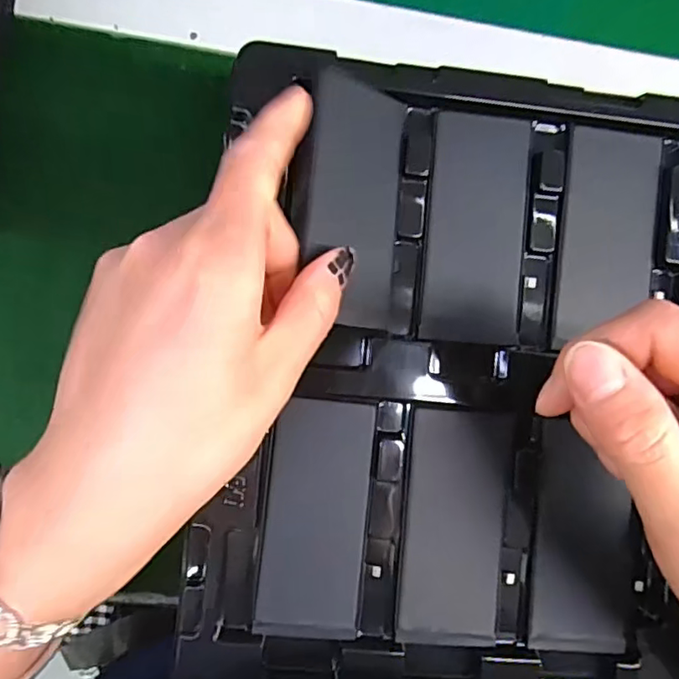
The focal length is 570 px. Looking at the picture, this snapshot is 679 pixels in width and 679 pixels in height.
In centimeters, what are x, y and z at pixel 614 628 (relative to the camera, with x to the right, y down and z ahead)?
(12.0, 12.6, 25.1)

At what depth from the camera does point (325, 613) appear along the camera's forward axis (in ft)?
0.799

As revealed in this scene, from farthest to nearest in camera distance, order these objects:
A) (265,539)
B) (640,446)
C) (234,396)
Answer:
(265,539), (234,396), (640,446)

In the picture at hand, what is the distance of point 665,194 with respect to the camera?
254 millimetres

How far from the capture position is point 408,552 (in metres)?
0.247

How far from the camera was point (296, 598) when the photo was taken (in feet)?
0.796

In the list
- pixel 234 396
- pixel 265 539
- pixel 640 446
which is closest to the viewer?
pixel 640 446

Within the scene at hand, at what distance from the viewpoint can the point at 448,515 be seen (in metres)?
0.248

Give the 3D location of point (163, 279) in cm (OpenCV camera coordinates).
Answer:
(-5.2, -1.8, 16.9)

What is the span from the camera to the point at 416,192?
0.817 ft

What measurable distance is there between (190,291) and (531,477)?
6.54 inches

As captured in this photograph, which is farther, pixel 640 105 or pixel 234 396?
pixel 640 105

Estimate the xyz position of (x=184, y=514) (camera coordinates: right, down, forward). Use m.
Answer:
(-0.050, 0.057, 0.186)

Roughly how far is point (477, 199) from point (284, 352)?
118mm

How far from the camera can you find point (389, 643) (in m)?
0.245

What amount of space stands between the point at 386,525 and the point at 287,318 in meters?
0.108

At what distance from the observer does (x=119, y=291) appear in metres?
0.175

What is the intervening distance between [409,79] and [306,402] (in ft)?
0.475

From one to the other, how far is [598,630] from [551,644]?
2.2cm

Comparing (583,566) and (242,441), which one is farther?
(583,566)

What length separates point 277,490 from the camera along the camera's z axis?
24.2cm

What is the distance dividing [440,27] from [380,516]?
266 millimetres

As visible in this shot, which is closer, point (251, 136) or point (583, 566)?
point (251, 136)
